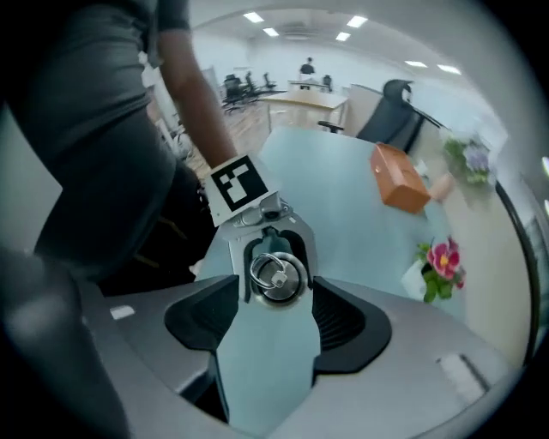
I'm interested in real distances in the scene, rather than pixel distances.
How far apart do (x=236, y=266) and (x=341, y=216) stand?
27.4 cm

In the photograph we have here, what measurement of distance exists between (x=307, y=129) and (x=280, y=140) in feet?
0.681

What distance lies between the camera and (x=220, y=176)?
144 mm

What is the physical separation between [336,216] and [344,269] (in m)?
0.131

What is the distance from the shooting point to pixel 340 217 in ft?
1.011

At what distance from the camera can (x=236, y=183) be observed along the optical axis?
0.146 metres

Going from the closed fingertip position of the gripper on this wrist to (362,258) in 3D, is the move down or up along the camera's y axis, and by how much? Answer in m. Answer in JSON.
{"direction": "down", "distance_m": 0.045}

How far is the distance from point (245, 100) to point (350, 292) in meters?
5.400

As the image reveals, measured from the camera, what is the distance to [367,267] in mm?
237

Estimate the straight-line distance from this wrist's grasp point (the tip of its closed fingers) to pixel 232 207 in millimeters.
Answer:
84

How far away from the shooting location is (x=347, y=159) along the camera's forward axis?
44.9 cm

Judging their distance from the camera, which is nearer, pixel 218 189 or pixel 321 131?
pixel 218 189

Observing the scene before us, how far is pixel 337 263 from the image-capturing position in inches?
9.75

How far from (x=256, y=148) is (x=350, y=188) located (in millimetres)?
2026

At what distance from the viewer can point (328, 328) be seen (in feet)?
0.204

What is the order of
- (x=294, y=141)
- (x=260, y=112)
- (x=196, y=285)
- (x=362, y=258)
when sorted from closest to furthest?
(x=196, y=285) < (x=362, y=258) < (x=294, y=141) < (x=260, y=112)

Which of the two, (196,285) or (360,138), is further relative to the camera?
(360,138)

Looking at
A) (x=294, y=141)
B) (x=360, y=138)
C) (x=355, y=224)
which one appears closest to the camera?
(x=355, y=224)

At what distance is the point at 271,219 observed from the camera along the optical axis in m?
0.171

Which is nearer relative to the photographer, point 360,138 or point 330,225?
point 330,225

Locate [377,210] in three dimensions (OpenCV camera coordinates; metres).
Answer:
(0.291, -0.012, 0.316)

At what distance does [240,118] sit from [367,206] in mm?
3870

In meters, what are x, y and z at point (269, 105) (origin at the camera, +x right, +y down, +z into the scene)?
(-0.066, -1.252, 1.213)

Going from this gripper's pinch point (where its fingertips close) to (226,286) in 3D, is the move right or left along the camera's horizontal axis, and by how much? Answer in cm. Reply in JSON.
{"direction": "left", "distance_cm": 2.4}

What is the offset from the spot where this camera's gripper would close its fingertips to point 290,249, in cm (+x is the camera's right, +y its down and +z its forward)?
(3.7, 1.7, 14.9)

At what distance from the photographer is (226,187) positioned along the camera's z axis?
144 mm

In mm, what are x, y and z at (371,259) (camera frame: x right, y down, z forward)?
(219, 102, 246)
